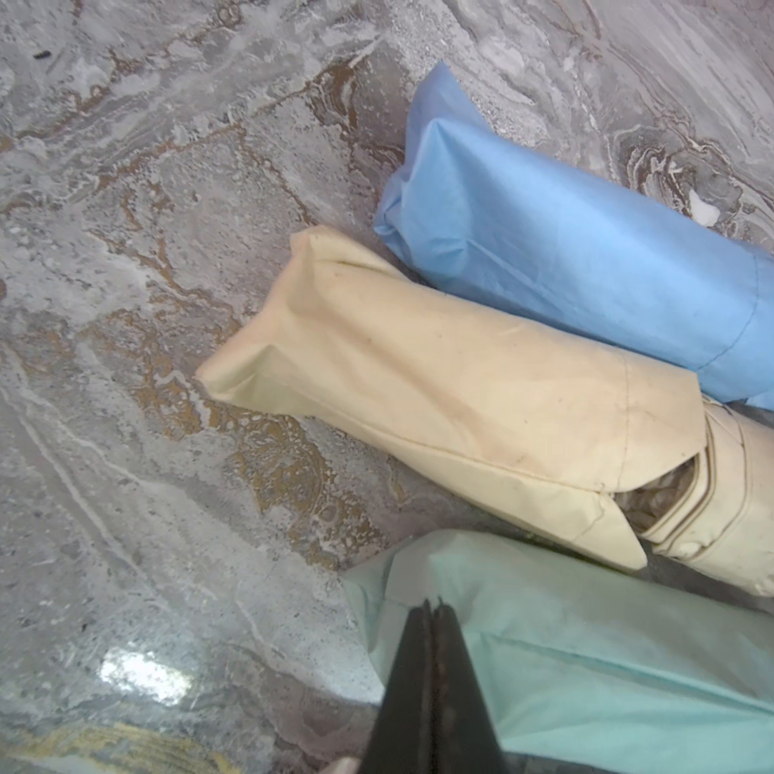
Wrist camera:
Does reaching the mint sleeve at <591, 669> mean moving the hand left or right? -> I'd say right.
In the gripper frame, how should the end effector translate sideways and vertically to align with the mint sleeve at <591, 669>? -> It's 0.044 m to the right and 0.033 m down in the gripper's frame.
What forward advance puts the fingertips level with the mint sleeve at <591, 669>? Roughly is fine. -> 1 centimetre along the approach axis.
